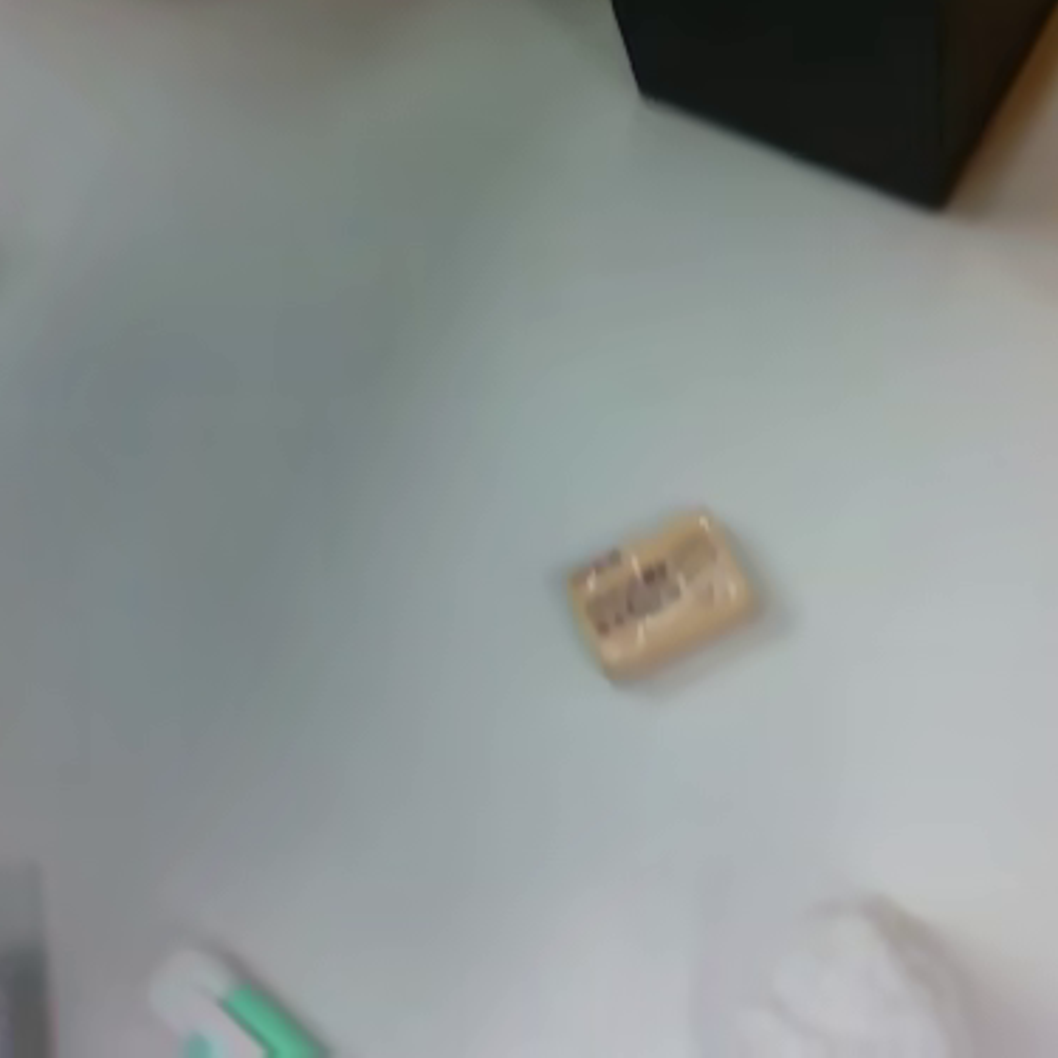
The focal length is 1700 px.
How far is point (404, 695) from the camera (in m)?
0.334
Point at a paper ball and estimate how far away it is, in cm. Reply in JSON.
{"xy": [836, 991], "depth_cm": 28.9}
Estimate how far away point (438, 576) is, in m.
0.342
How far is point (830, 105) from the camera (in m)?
0.326
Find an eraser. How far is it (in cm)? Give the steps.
Location: (661, 596)
Edge pixels: (582, 634), (743, 553)
Apparent size = sqrt((743 - 582)**2 + (634 - 553)**2) = 180 px
Real size ~ 3.4 cm
Depth = focal length * real size / apparent size = 1700 * 3.4 / 180 = 32.1 cm
